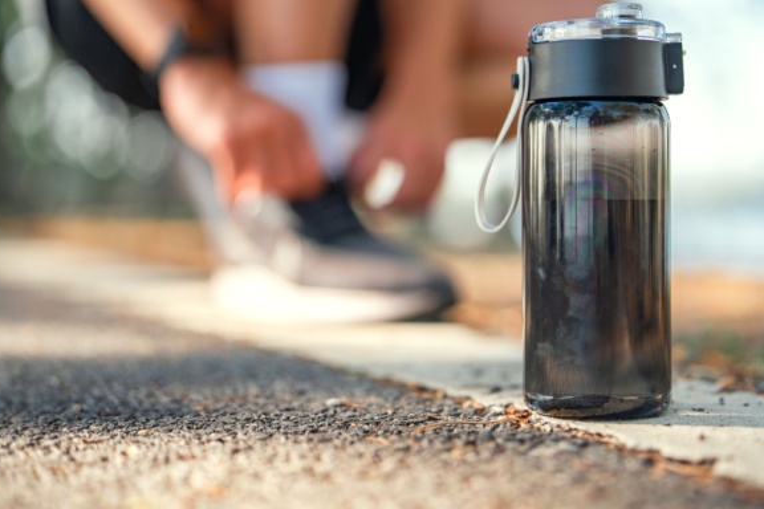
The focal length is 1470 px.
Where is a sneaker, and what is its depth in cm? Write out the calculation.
Pixel: (309, 261)
Opposite edges: (182, 176), (447, 306)
Apparent size = sqrt((447 - 182)^2 + (306 - 176)^2) = 295 px
Actual size ≈ 23.4 cm
Distance = focal length * actual size / apparent size = 1470 * 23.4 / 295 = 116.6 cm
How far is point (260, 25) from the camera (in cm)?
117.7
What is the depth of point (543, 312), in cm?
82.3
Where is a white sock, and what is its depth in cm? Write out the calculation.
Pixel: (313, 105)
Opposite edges: (276, 62), (352, 154)
Apparent size = sqrt((352 - 276)^2 + (154 - 62)^2) = 119 px
Actual size ≈ 9.6 cm
Distance = focal length * actual size / apparent size = 1470 * 9.6 / 119 = 118.6 cm
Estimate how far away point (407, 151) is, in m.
1.195
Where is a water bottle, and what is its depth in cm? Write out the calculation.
Pixel: (596, 214)
Opposite edges: (592, 416), (604, 7)
Apparent size = sqrt((604 - 592)^2 + (416 - 7)^2) = 409 px
Actual size ≈ 22.8 cm
Distance = focal length * actual size / apparent size = 1470 * 22.8 / 409 = 81.9 cm
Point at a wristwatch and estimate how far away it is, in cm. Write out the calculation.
Pixel: (185, 48)
Opposite edges: (147, 72), (223, 39)
Apparent size = sqrt((223 - 147)^2 + (72 - 39)^2) = 83 px
Actual size ≈ 6.4 cm
Distance = focal length * actual size / apparent size = 1470 * 6.4 / 83 = 113.3 cm
